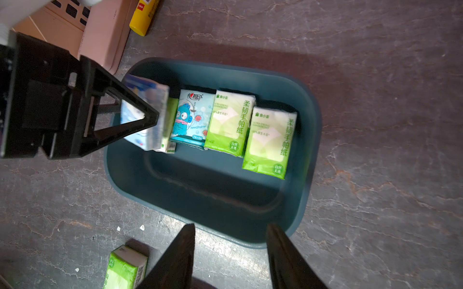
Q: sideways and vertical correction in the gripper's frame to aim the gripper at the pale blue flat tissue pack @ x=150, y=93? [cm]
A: left 10.0 centimeters, up 4.7 centimeters
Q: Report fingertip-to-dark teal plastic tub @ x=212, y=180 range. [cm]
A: 14.2 centimeters
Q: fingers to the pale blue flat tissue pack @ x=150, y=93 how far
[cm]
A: 18.2 centimeters
